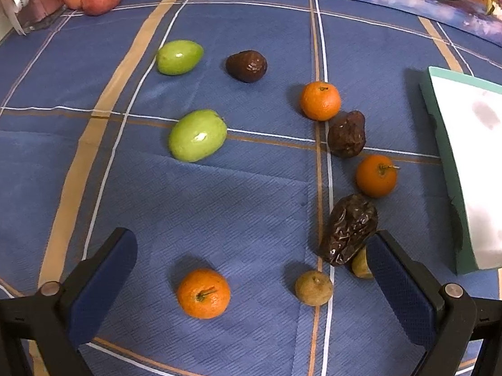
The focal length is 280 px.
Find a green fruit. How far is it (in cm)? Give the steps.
Position in the image: (198, 134)
Opposite edges: (169, 149), (224, 122)
Span in pixels = √((224 - 169)² + (149 - 122)²) = 61 px
Actual span ≈ 5.0 cm
Depth = focal length × actual span / span in pixels = 280 × 5.0 / 61 = 23.0 cm
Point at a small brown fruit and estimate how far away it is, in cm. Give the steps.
Position in the image: (248, 67)
Opposite edges: (227, 71), (266, 62)
Span in pixels = √((266 - 227)² + (71 - 62)²) = 40 px
Actual span ≈ 4.2 cm
Depth = focal length × actual span / span in pixels = 280 × 4.2 / 40 = 29.4 cm
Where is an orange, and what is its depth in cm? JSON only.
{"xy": [203, 292], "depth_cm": 15.8}
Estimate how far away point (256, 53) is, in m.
0.28
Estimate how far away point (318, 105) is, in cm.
24.2
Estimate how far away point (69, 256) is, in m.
0.19
